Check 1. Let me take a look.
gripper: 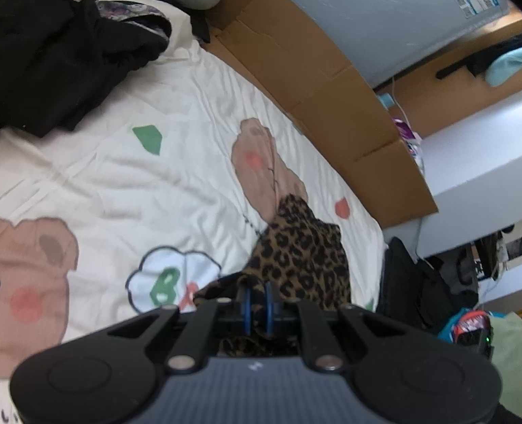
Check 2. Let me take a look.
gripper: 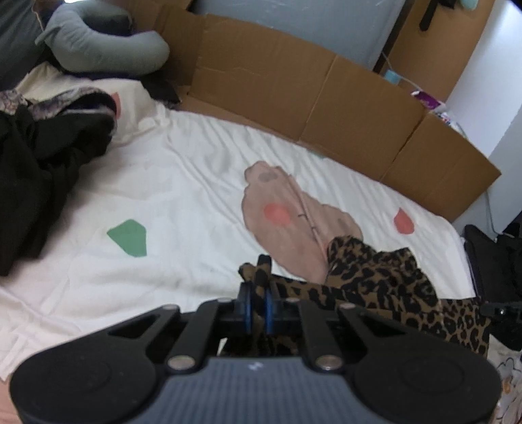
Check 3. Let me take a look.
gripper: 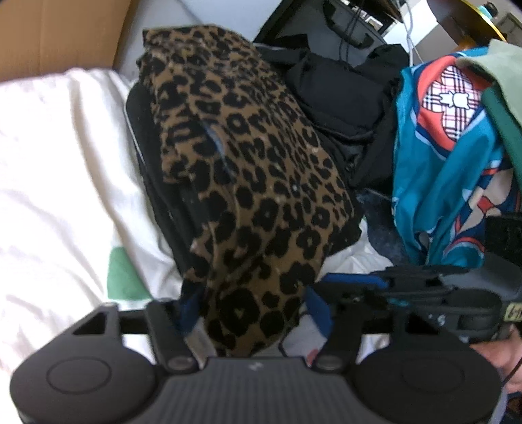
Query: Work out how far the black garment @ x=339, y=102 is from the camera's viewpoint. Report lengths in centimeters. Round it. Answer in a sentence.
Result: The camera is 38 cm from the black garment @ x=339, y=102.
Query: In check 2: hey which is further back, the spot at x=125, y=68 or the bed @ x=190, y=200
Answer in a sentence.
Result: It's the spot at x=125, y=68.
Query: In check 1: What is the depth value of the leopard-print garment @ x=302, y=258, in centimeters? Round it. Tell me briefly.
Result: Roughly 35 cm.
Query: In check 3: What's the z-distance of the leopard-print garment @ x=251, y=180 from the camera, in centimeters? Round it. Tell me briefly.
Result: Somewhere near 16 cm.
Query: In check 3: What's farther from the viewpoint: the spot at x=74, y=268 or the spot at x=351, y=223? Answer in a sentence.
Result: The spot at x=351, y=223 is deeper.
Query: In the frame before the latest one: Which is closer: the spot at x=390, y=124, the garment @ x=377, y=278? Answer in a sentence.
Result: The garment @ x=377, y=278 sits closer.
